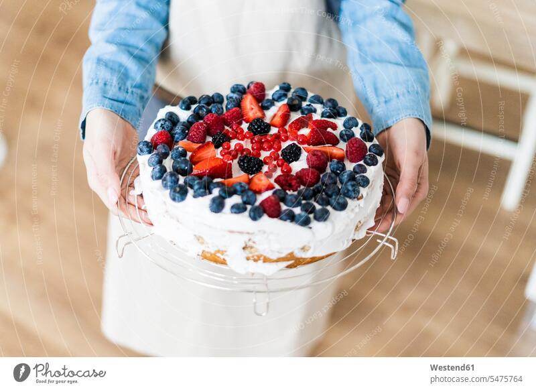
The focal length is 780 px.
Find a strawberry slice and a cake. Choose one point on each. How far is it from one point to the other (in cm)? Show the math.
Strawberry slice: at (328, 151), depth ≈ 82.0 cm
Cake: at (260, 176), depth ≈ 78.2 cm
Difference across the image ≈ 7.6 cm
Depth difference = 82.0 − 78.2 = 3.8 cm
Distance = √(difference across the image² + depth difference²) = √(7.6² + 3.8²) = 8.5 cm
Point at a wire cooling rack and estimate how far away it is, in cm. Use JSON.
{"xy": [250, 280], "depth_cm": 90.7}
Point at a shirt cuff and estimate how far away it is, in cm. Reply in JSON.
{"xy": [112, 102], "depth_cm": 85.4}
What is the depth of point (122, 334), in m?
1.052
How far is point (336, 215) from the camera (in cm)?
77.9
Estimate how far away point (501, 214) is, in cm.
95.4
